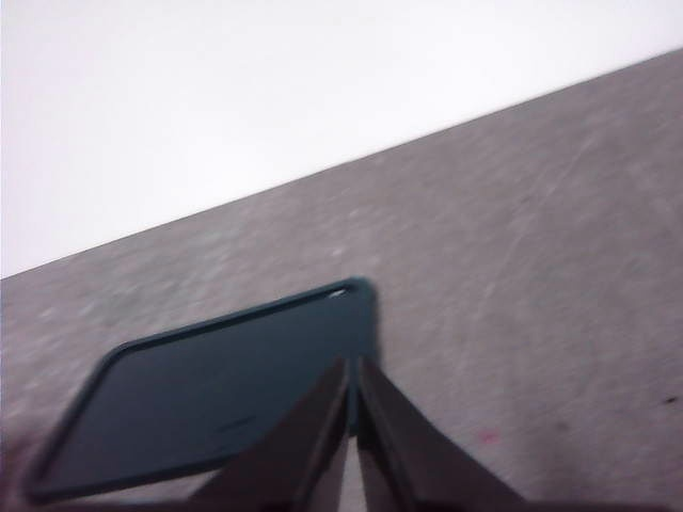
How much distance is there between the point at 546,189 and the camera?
44.5 cm

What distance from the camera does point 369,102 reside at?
0.68 meters

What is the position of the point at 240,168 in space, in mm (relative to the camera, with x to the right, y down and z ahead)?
(-167, -132, 733)

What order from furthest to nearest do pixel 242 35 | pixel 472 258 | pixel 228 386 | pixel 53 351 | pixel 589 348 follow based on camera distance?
pixel 242 35 → pixel 53 351 → pixel 472 258 → pixel 228 386 → pixel 589 348

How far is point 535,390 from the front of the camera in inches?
10.40

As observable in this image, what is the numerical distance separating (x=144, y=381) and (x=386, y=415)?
356 mm

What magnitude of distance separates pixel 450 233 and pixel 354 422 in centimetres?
30.3

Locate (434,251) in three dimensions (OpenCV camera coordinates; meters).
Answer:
(0.073, -0.003, 0.420)

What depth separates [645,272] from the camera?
12.24 inches

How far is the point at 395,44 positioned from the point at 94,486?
1.924ft

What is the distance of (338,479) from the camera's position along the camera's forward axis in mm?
97

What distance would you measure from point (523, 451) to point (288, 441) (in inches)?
7.62

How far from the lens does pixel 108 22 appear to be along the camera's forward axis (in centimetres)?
63.6

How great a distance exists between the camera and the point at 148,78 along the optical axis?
2.203 ft

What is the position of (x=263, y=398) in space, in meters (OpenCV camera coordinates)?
(-0.059, 0.097, 0.325)

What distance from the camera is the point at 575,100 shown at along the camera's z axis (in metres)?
0.61

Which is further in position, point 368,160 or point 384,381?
point 368,160

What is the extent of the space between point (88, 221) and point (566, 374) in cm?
76.0

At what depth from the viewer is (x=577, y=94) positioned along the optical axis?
2.062 ft

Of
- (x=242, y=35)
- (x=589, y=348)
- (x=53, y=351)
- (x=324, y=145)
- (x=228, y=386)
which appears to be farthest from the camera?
(x=324, y=145)

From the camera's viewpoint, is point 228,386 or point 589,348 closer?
point 589,348

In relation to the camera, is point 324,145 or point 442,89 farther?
point 324,145

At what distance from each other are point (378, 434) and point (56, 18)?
29.83 inches
